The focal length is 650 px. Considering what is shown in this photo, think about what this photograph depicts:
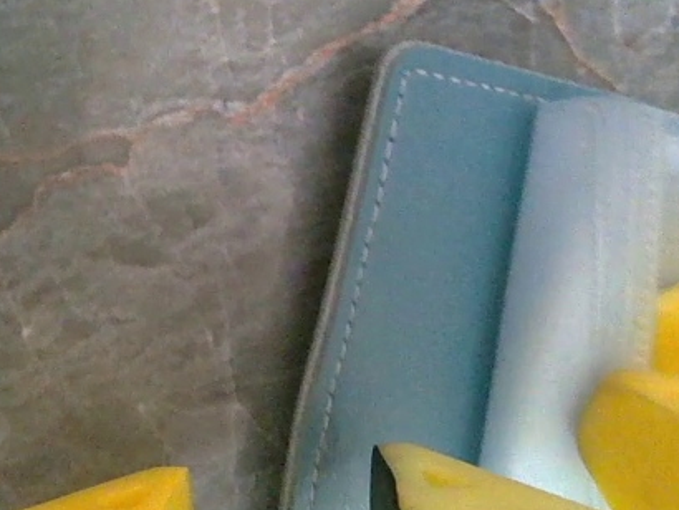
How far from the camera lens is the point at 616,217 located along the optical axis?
102 mm

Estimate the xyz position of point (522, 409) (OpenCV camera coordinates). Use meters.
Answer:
(0.029, 0.025, 0.108)

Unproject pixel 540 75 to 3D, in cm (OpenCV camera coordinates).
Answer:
(3.1, -2.8, 10.3)

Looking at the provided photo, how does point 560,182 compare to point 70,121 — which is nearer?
point 70,121

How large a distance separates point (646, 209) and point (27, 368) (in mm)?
93

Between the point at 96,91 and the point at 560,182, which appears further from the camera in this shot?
the point at 560,182

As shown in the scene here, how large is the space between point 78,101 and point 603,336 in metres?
0.083

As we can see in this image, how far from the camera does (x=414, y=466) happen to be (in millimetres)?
84

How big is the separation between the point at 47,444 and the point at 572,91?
0.313 ft

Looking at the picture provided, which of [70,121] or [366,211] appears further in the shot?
[366,211]

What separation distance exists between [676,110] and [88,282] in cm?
11.1

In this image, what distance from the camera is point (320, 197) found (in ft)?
0.316

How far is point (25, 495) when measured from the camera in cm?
8.8

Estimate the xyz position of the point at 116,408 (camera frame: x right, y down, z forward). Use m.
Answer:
(-0.032, 0.022, 0.090)

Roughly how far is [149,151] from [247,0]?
0.076 ft

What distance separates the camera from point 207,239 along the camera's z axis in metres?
0.090

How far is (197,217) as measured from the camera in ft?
0.288

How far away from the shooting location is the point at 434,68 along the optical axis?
95mm

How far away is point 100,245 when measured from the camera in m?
0.082

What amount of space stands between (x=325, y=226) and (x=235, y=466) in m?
0.041

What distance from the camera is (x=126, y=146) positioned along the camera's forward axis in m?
0.080
